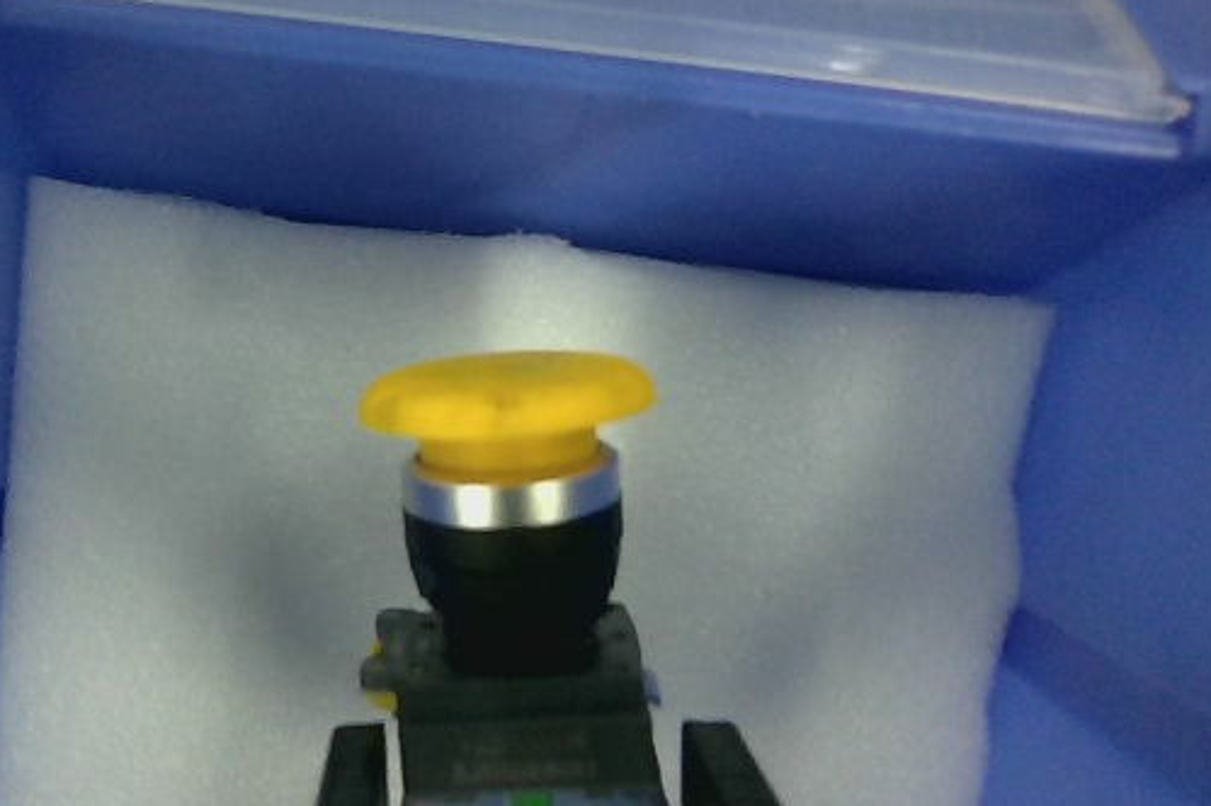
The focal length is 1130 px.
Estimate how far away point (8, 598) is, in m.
0.193
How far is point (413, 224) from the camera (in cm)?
19.2
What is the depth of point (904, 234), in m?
0.179
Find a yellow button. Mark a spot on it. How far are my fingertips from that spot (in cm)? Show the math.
Where the fingertips would meet: at (532, 787), depth ≈ 16.0 cm
Yellow button: at (489, 416), depth ≈ 13.8 cm
Forward = object depth - fingertip depth = 13.8 - 16.0 = -2.2 cm
Right of the fingertips ≈ -0.7 cm
Down from the fingertips ≈ -5.3 cm
Distance = √(forward² + right² + down²) = √((-2.2)² + (-0.7)² + (-5.3)²) = 5.8 cm
